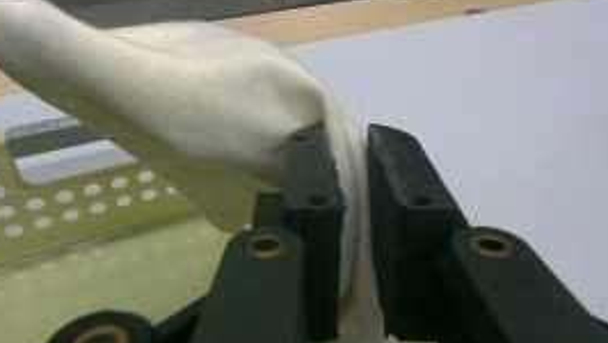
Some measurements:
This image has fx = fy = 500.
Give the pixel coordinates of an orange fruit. can't see any orange fruit
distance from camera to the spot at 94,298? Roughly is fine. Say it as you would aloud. twenty-eight centimetres
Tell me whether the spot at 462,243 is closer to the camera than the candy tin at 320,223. not in the image
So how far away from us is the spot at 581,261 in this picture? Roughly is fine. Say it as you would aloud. thirty-three centimetres
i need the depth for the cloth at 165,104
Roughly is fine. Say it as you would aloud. ten centimetres
